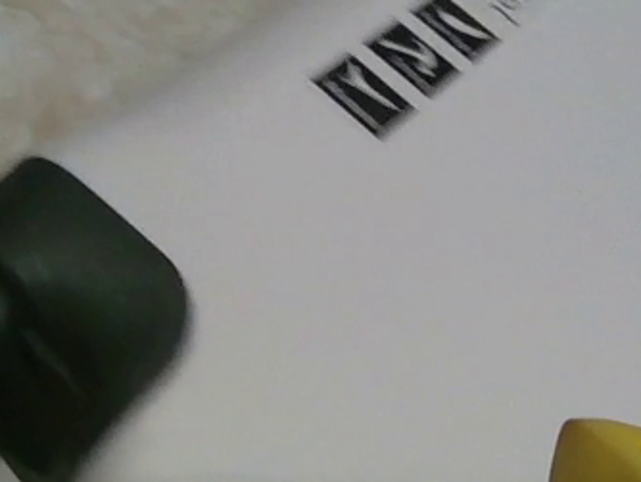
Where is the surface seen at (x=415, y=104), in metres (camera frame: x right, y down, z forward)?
(0.028, -0.041, 0.228)

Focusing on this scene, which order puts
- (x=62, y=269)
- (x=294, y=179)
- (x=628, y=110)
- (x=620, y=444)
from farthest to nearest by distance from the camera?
(x=628, y=110) > (x=294, y=179) > (x=62, y=269) > (x=620, y=444)

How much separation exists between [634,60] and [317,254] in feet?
0.54

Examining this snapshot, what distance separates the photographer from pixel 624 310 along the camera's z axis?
0.21 m

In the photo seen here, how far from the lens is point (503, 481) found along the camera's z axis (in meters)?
0.18

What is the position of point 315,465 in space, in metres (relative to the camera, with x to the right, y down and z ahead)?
(-0.001, 0.046, 0.161)

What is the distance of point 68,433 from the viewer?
16.4 cm

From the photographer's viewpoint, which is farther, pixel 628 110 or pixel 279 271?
pixel 628 110

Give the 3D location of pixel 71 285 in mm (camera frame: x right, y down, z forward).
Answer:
(-56, 10, 167)

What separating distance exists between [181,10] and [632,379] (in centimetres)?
40.1

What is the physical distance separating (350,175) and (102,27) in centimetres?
33.1

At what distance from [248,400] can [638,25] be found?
0.23 m

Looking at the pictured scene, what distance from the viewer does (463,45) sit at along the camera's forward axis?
25.1cm

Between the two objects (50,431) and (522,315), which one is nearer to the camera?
(50,431)

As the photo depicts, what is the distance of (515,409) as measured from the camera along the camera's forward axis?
0.19 m

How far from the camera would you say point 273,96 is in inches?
8.24

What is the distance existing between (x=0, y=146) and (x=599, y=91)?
30.8 centimetres

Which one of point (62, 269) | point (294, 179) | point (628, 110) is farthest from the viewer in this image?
point (628, 110)

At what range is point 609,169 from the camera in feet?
0.80

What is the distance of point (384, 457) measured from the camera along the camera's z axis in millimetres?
168

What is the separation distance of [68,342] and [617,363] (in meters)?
0.14

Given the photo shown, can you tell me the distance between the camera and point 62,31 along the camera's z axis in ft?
1.51

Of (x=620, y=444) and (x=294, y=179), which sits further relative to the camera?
(x=294, y=179)
